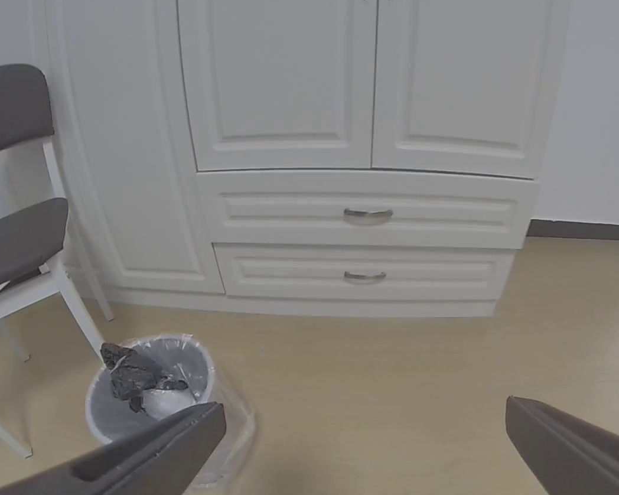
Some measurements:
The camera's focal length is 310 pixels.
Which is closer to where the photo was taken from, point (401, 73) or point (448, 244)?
point (401, 73)

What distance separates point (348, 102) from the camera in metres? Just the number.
0.577

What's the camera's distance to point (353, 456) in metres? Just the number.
0.536

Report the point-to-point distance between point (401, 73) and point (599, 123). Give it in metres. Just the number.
1.083

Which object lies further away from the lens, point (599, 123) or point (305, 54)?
point (599, 123)

